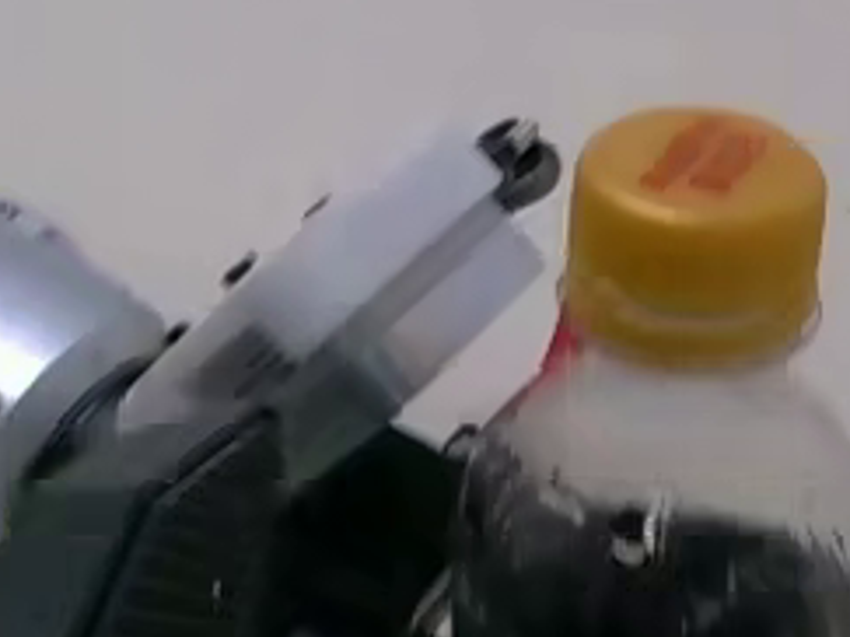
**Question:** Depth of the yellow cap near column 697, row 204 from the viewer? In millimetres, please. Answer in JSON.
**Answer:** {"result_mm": 155}

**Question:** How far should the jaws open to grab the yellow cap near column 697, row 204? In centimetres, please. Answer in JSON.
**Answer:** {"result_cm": 2.9}

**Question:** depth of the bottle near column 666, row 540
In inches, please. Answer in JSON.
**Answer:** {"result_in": 6.8}

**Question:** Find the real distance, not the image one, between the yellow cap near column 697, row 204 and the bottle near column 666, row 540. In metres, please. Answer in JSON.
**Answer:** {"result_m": 0.044}

